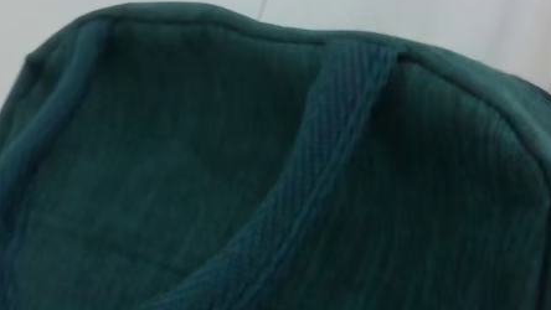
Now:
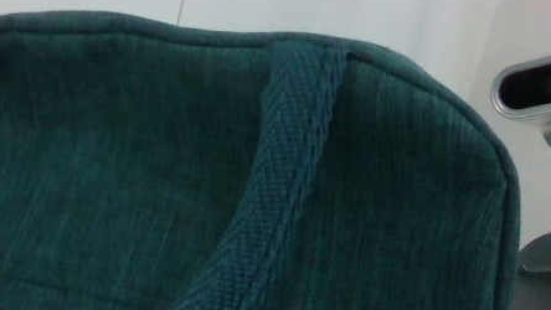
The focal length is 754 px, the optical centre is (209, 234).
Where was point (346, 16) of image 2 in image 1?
[424, 23]
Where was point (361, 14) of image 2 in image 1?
[439, 22]
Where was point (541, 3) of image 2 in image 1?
out of view
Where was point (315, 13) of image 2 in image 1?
[393, 18]
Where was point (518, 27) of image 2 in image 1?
out of view
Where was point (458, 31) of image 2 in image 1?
[535, 45]
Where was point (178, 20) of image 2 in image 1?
[257, 18]
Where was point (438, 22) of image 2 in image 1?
[516, 35]
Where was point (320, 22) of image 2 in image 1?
[397, 28]
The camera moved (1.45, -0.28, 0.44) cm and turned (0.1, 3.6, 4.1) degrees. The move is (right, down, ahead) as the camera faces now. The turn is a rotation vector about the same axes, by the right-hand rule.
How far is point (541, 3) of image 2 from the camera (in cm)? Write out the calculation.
Same point in image 1: out of view, so can't triangulate
Estimated depth ≈ 159.3 cm
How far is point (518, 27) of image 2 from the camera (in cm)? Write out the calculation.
Same point in image 1: out of view, so can't triangulate
Estimated depth ≈ 161.5 cm
